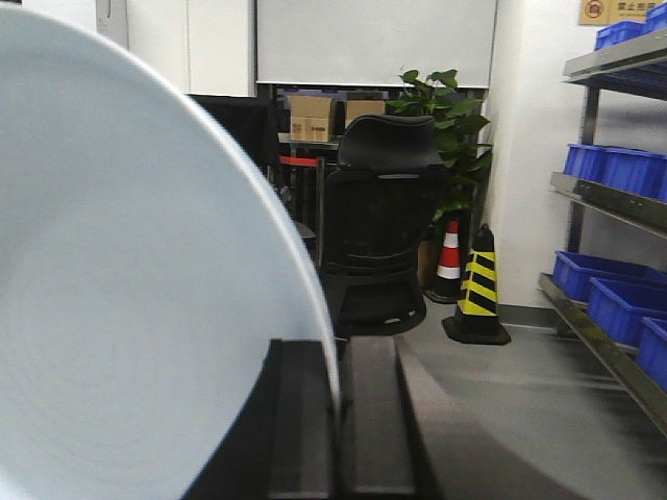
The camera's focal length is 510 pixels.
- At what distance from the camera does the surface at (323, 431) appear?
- 7.9 centimeters
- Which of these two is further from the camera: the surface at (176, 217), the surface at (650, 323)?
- the surface at (650, 323)
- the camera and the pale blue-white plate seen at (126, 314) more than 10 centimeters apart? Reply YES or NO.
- YES
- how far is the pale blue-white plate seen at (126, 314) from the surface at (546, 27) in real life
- 292.1 centimeters
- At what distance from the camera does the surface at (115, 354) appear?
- 14.0 centimeters
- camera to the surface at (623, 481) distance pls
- 163.1 centimeters
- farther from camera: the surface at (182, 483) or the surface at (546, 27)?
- the surface at (546, 27)
